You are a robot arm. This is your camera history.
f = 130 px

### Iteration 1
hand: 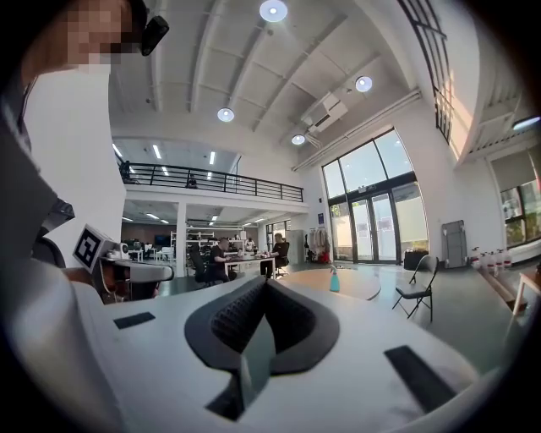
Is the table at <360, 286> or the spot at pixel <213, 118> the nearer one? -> table at <360, 286>
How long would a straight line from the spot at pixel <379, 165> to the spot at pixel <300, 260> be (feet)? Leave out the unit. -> 15.7

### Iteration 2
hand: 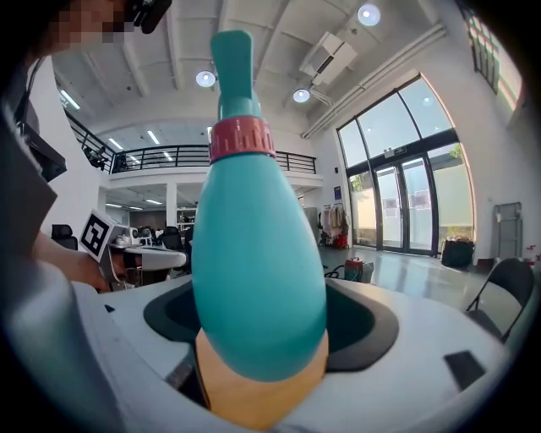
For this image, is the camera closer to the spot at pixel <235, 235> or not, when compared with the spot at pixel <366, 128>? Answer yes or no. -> Yes.
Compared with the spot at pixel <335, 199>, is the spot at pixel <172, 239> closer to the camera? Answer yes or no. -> Yes.
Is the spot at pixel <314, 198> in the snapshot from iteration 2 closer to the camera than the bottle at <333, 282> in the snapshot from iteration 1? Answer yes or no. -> No.
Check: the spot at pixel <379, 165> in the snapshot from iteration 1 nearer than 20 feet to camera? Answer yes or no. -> Yes.
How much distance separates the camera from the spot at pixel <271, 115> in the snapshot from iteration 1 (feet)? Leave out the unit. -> 13.7
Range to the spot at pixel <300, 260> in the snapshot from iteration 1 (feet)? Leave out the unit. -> 17.9
